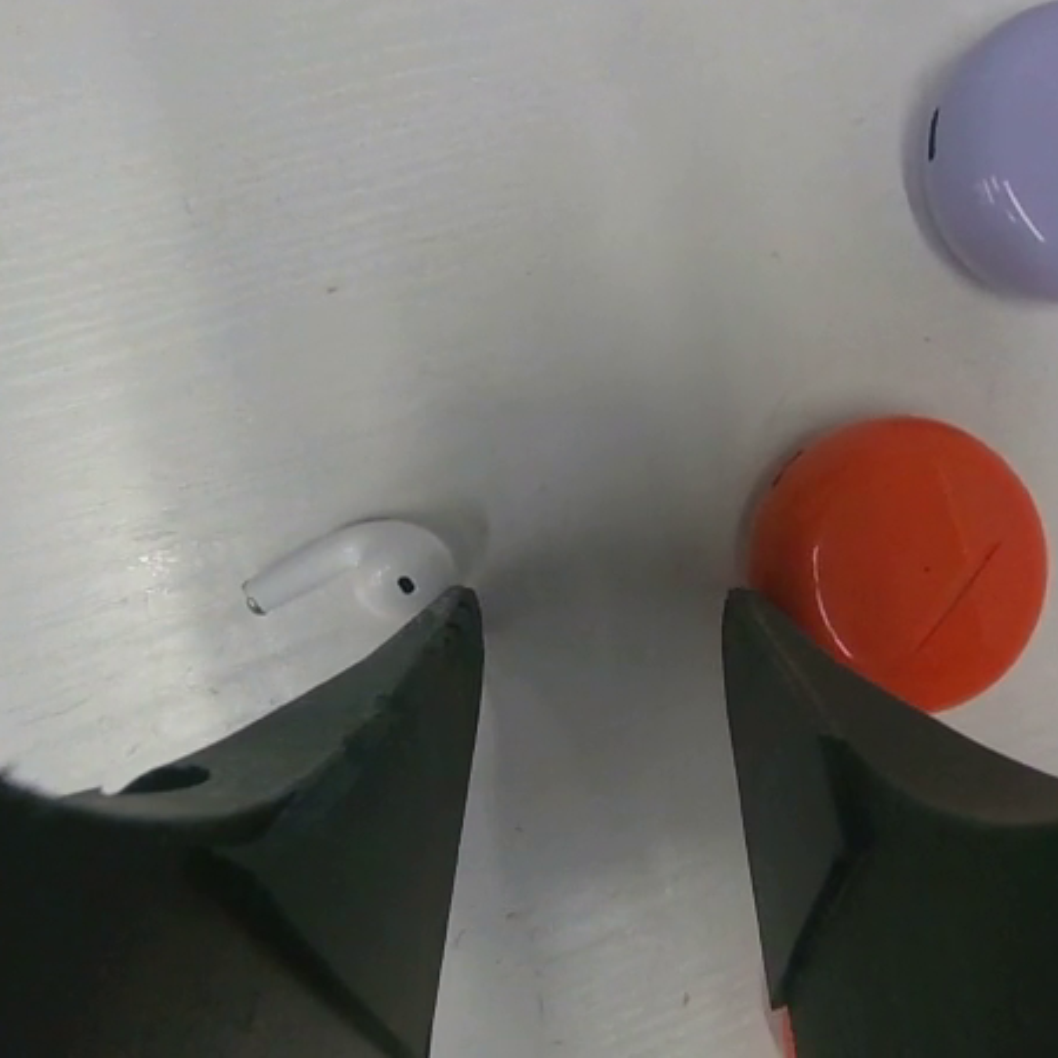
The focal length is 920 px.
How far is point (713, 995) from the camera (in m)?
0.161
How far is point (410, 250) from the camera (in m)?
0.150
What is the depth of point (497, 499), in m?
0.153
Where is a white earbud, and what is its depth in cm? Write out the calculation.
Location: (403, 563)
Opposite edges: (264, 570), (457, 570)
Size in the image = 457 - 264 = 193 px
Real size ≈ 3.1 cm
Depth = focal length · real size / size in the image = 920 · 3.1 / 193 = 14.8 cm
